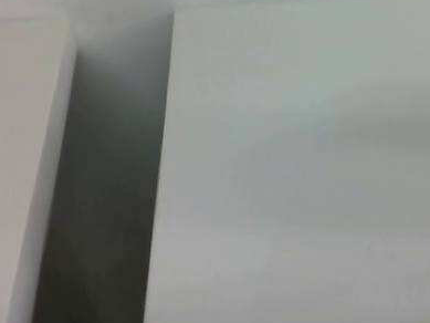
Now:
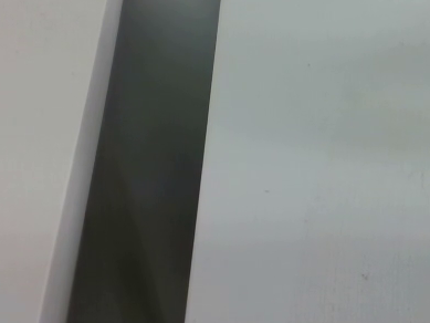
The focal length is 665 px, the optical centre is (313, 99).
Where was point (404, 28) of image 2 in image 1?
[347, 105]
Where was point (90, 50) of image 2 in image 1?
[41, 146]
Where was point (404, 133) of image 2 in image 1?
[353, 210]
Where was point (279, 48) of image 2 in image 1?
[229, 132]
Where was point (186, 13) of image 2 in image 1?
[135, 97]
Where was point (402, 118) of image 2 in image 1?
[352, 195]
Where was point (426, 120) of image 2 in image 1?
[374, 195]
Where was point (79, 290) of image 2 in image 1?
out of view
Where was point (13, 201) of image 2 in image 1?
out of view
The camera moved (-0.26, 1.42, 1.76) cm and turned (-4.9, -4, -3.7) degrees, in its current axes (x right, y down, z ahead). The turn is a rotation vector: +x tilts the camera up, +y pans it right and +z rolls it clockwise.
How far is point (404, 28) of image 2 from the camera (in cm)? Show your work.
In image 1: (347, 105)
Lens distortion: small
With the camera's turn undone = (347, 105) rotated by (4.9, 4, 3.7) degrees = (395, 52)
Shift in y = 52 - 28 = 24 px
Pixels from centre = 52 - 99 = -47 px
Depth = (focal length * move down - pixels from centre * move ahead) / shift = (665 * 1.42 - (-47) * 1.76) / 24 = (944.3 - (-82.72)) / 24 = 1027.02 / 24 = 42.8 cm
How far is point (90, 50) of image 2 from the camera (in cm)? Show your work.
In image 1: (41, 146)
Lens distortion: small
With the camera's turn undone = (41, 146) rotated by (4.9, 4, 3.7) degrees = (94, 73)
Shift in y = 73 - 50 = 23 px
Pixels from centre = 73 - 99 = -26 px
Depth = (focal length * move down - pixels from centre * move ahead) / shift = (665 * 1.42 - (-26) * 1.76) / 23 = (944.3 - (-45.76)) / 23 = 990.06 / 23 = 43.0 cm
